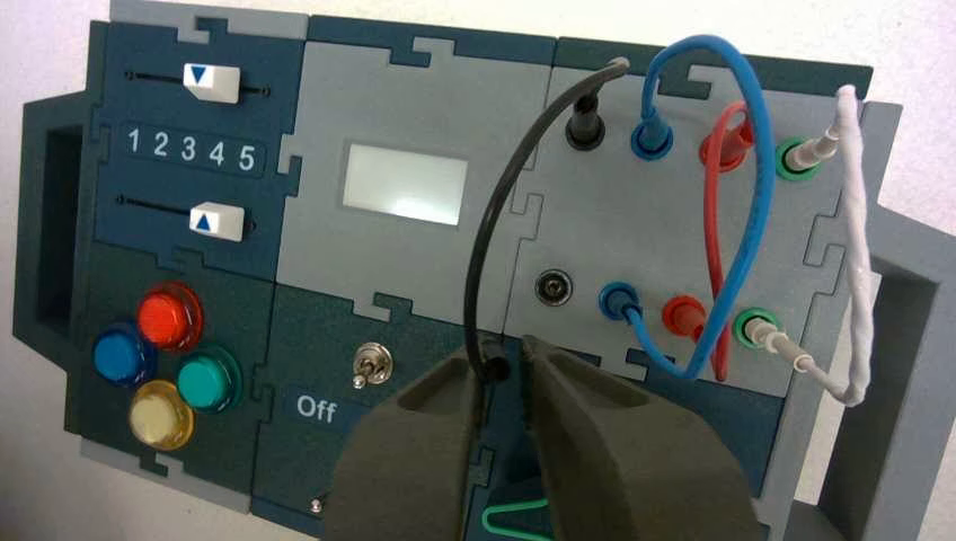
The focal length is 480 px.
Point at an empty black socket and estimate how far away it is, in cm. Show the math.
Location: (552, 289)
Edge pixels: (554, 269), (554, 306)
Size in the image = 306 - 269 = 37 px
True size ≈ 1.3 cm
Depth = focal length * true size / size in the image = 480 * 1.3 / 37 = 16.9 cm
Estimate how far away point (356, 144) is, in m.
0.189
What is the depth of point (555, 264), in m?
0.174
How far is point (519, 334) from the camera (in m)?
0.179
